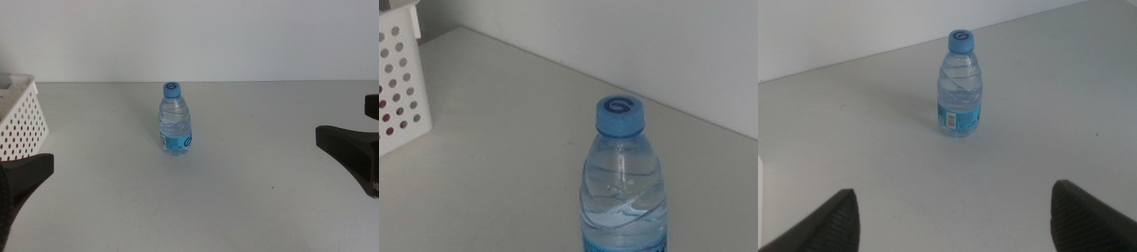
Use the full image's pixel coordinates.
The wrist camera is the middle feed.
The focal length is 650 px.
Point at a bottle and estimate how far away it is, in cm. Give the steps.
Position in the image: (628, 203)
Endpoints: (579, 198), (666, 198)
Size in pixels = 666 - 579 = 87 px
Real size ≈ 6.1 cm
Distance from the camera = focal length × real size / size in pixels = 650 × 6.1 / 87 = 45.6 cm
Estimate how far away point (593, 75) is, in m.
0.771
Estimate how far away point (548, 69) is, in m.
0.793
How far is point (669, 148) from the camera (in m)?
0.669
